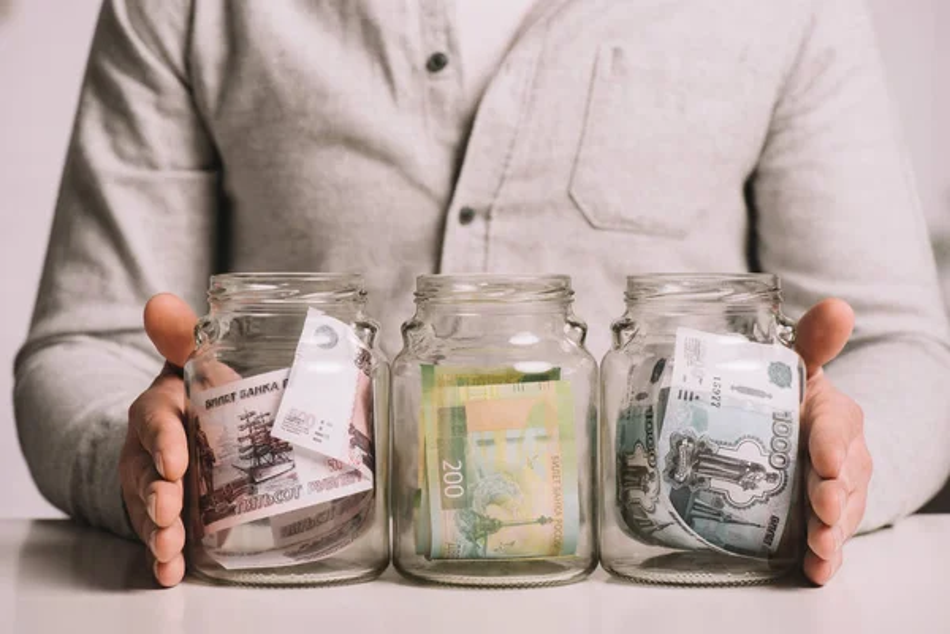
line length the russian ruble banknote at <287, 452> to the jar with rolled banknote at <287, 435> (millimetres) ... 8
the glass jar at <702, 433> span (millimetres) ... 137
the green banknote at <497, 468> measured width (millimetres) ... 68
the jar with rolled banknote at <287, 435> length estimate (millimetres) ... 138
width (the glass jar at <702, 433>) (millimetres) ... 89
grip width for the jar with rolled banknote at <287, 435> (millimetres) ... 88
